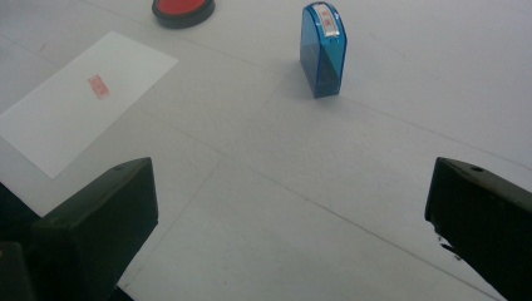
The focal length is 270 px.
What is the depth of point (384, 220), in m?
0.171
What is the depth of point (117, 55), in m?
0.280
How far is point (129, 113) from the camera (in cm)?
23.8
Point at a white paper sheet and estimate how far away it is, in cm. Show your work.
Position in the image: (54, 122)
Edges: (21, 152), (138, 42)
Span in the image = sqrt((138 - 21)**2 + (152 - 42)**2) = 161 px
True span ~ 14.8 cm
Depth = focal length * true span / span in the image = 270 * 14.8 / 161 = 24.8 cm
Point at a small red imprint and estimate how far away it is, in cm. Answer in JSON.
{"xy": [98, 85], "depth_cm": 26.0}
